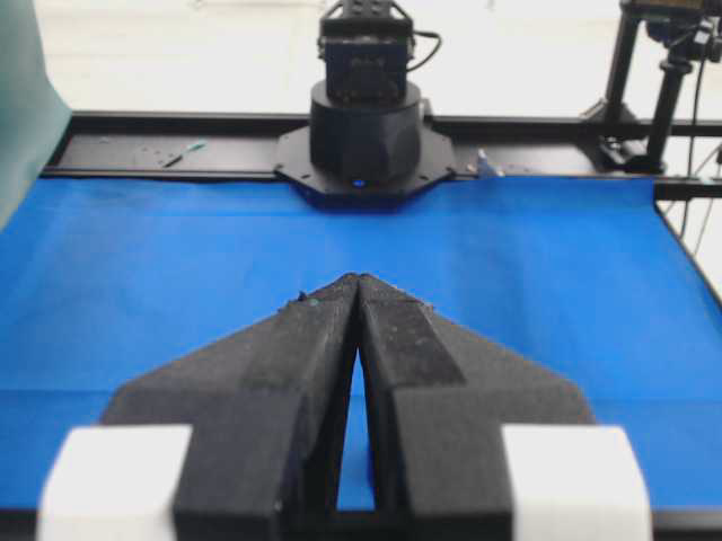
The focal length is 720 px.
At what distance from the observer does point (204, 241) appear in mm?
703

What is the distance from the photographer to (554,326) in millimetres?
595

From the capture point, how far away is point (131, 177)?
0.79 meters

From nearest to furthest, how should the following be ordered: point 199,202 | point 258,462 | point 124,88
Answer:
point 258,462
point 199,202
point 124,88

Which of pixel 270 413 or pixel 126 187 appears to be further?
pixel 126 187

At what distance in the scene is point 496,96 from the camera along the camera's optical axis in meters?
2.09

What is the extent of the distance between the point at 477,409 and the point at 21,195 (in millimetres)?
759

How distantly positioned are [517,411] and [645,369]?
511 mm

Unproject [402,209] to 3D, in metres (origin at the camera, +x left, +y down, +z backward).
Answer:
(-0.056, -0.060, -0.754)

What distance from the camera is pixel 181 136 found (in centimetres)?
91.6

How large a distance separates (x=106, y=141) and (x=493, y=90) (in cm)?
147.5

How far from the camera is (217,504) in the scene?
78mm

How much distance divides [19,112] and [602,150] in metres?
0.68

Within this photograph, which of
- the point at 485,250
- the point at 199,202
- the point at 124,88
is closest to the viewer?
the point at 485,250

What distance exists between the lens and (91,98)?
226.9cm

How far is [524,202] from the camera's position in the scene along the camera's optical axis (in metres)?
0.76

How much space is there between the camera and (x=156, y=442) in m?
0.08

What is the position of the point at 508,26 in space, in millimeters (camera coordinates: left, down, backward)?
(-606, -911, -2723)

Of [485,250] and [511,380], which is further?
[485,250]

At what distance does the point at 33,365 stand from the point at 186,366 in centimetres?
50.2

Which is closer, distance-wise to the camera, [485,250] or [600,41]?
[485,250]

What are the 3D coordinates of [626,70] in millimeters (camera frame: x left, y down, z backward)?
(-341, -240, -879)

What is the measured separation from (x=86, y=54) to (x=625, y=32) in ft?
7.43
